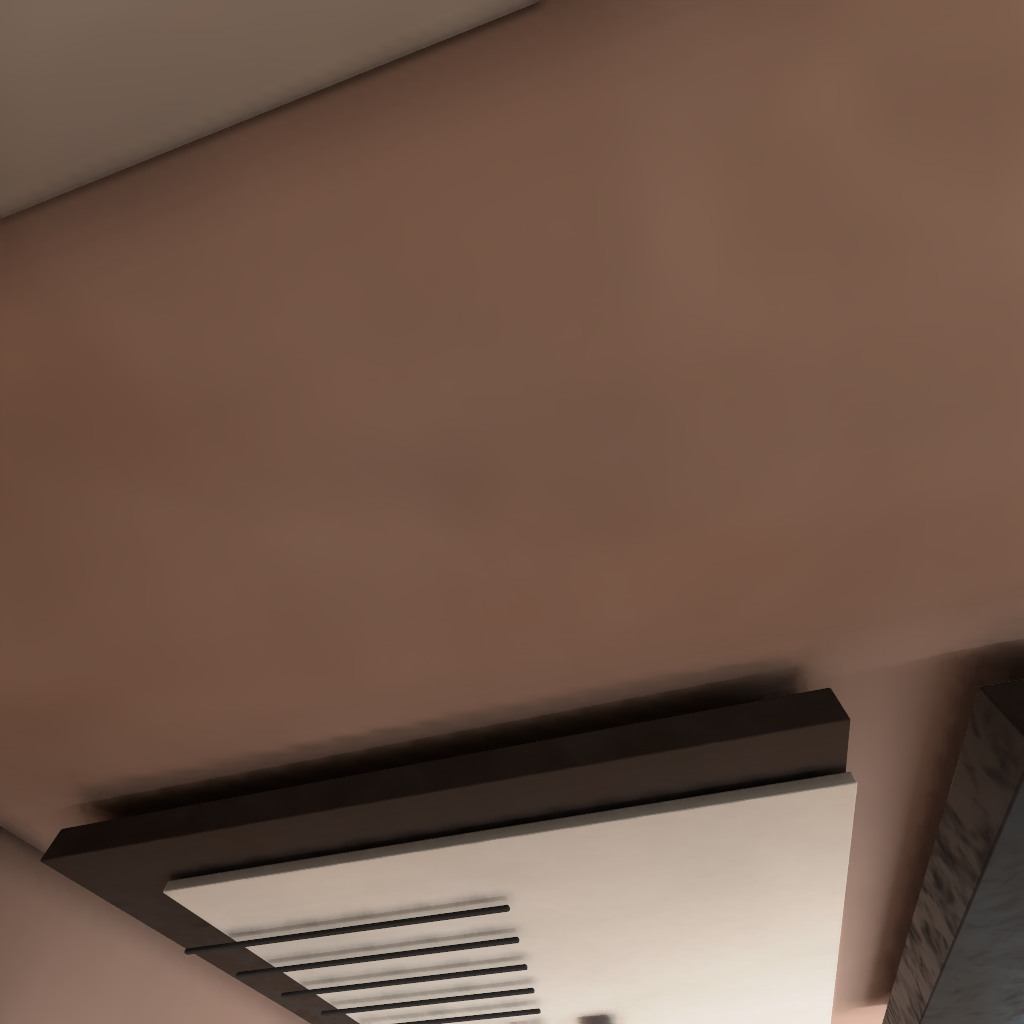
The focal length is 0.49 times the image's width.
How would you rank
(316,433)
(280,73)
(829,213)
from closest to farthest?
(280,73) < (829,213) < (316,433)

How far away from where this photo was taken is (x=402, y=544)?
0.43 metres

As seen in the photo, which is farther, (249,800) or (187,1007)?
(187,1007)

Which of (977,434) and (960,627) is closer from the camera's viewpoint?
(977,434)

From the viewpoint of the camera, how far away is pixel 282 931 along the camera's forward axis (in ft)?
2.12

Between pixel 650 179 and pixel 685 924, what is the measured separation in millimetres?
791

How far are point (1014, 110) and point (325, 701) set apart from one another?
26.42 inches

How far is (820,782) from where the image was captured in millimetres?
485

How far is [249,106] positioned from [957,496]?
1.763ft

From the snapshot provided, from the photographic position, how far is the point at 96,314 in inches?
13.08

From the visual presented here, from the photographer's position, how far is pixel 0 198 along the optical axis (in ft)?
0.86

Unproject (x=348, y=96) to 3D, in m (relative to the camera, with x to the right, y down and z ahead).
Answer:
(-0.086, -0.218, 0.274)

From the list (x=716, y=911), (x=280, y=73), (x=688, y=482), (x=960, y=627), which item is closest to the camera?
(x=280, y=73)

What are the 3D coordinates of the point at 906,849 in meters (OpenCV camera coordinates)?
(0.545, 0.467, 0.722)

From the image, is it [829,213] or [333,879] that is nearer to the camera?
[829,213]

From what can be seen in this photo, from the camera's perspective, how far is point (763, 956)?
0.70 meters

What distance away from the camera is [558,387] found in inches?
14.19

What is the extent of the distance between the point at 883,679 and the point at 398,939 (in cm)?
65.4

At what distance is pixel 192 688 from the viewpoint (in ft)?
1.73

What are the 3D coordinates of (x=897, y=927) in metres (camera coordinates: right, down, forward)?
(0.640, 0.690, 0.868)

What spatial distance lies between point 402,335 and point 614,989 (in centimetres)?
95.1

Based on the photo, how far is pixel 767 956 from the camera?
703 millimetres

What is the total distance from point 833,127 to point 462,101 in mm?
200
